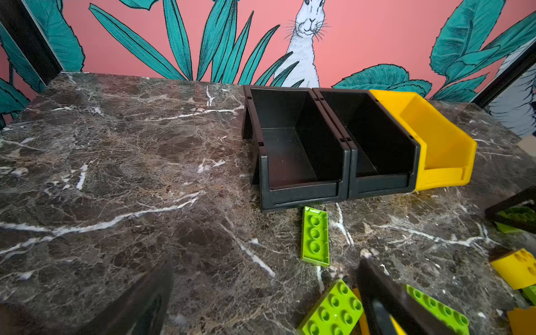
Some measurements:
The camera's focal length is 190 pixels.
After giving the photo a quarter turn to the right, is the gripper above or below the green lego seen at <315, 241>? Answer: above
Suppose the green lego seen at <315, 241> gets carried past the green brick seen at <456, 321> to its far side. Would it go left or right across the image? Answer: right
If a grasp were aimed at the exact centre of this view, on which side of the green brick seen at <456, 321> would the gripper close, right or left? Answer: left
